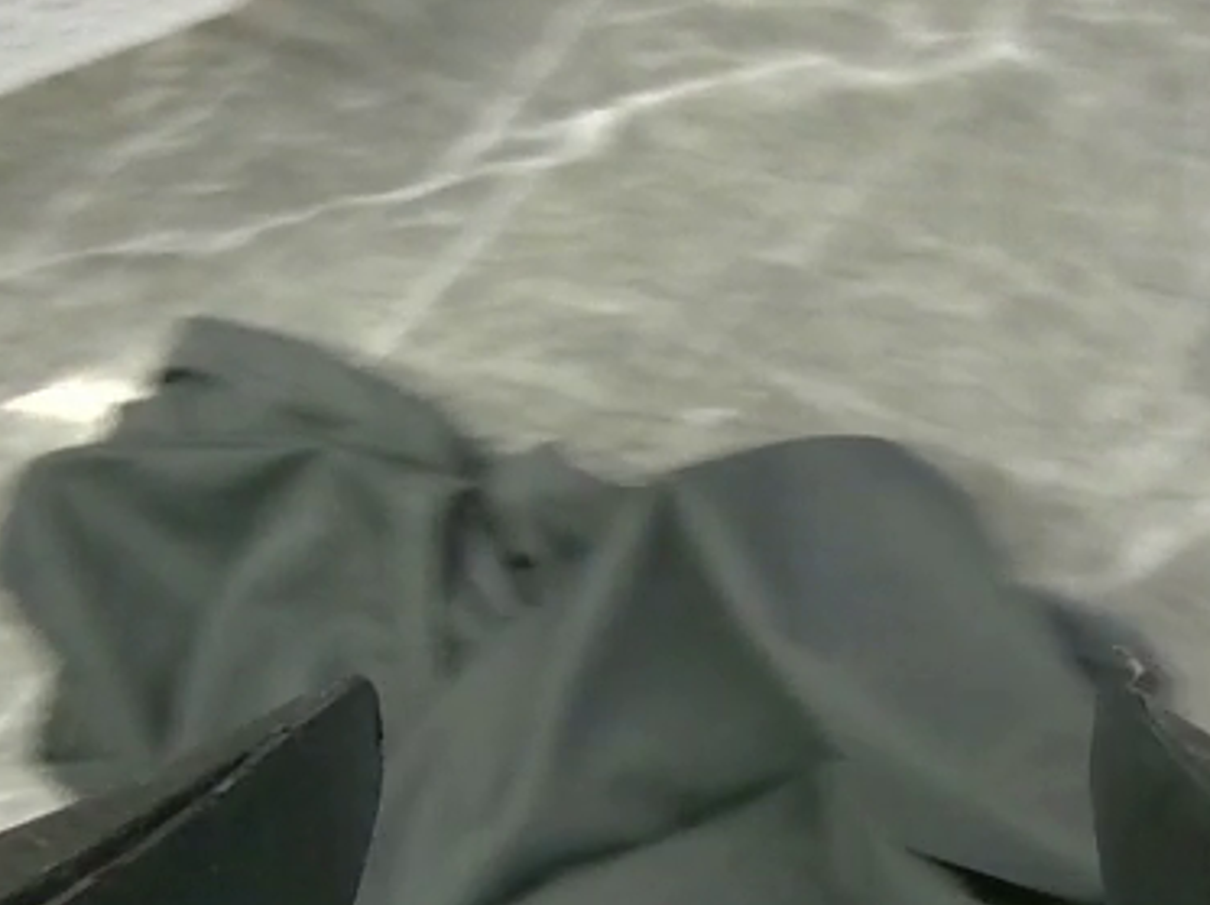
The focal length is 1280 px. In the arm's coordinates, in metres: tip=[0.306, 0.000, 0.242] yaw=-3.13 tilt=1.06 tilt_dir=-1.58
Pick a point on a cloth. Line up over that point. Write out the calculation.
Cloth: at (738, 822)
Where the gripper would land: (735, 763)
Gap right in the image ≈ 0.001 m
Gap up in the image ≈ -0.015 m
Image right, in the arm's axes = (cos(yaw), sin(yaw)) = (cos(-3.13), sin(-3.13)) = (-1.000, -0.012)
Image up, in the arm's axes = (-sin(yaw), cos(yaw)) = (0.012, -1.000)
Move = gap right · image right + gap up · image up = 0.001 · (-1.000, -0.012) + (-0.015) · (0.012, -1.000) = (-0.001, 0.015) m
New position = tip + move = (0.306, 0.000) + (-0.001, 0.015) = (0.305, 0.015) m
Length of the move = √((-0.001)² + 0.015²) = 0.015 m
Lined up before the move (within 0.02 m)? 0.015 < 0.02, so yes
